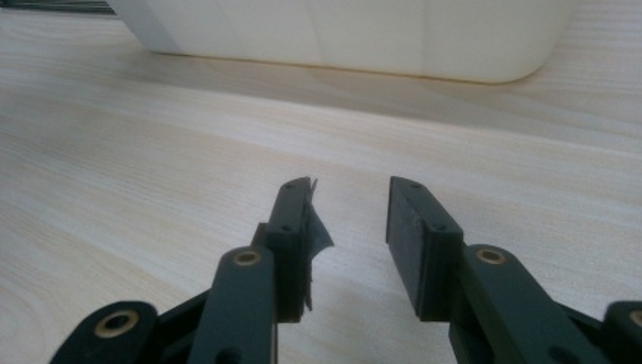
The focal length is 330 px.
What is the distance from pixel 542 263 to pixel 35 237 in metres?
0.248

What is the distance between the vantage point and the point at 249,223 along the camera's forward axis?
0.510ft

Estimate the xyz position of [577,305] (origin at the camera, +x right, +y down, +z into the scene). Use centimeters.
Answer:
(8.6, 4.1, 10.9)

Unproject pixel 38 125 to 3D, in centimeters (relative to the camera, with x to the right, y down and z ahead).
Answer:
(-20.9, -4.2, 24.2)

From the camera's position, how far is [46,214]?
19.0 cm

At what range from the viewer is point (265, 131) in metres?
0.185

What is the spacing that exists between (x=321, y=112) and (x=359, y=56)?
1.43 inches

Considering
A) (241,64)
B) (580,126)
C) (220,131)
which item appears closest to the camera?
(580,126)

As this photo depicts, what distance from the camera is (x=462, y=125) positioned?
0.517ft

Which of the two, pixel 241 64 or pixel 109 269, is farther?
pixel 241 64

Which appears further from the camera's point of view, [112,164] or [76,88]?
[76,88]

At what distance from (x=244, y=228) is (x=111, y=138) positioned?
0.127m

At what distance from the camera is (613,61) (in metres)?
0.157

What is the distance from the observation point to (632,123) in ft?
0.453

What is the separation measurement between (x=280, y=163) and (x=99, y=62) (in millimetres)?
209

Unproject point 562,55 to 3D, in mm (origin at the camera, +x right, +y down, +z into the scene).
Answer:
(123, -64, 166)

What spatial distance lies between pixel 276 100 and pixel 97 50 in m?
0.197

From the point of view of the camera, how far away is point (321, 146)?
17.0cm

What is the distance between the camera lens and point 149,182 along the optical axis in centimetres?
18.5

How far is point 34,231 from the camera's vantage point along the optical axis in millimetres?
185

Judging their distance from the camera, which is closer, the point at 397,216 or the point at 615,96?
the point at 397,216

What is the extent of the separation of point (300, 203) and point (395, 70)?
12.1cm

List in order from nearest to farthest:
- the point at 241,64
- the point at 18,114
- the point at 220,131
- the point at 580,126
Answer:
the point at 580,126
the point at 220,131
the point at 241,64
the point at 18,114
